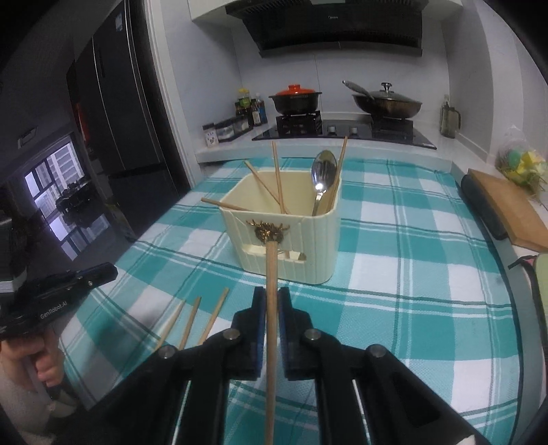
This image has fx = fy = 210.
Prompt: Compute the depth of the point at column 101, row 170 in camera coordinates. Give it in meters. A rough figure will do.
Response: approximately 1.76 m

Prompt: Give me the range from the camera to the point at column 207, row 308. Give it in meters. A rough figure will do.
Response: approximately 0.30 m

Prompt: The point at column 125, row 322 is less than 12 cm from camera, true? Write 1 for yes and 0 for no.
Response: 0

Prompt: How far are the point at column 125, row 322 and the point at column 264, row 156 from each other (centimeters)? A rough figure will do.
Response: approximately 69 cm

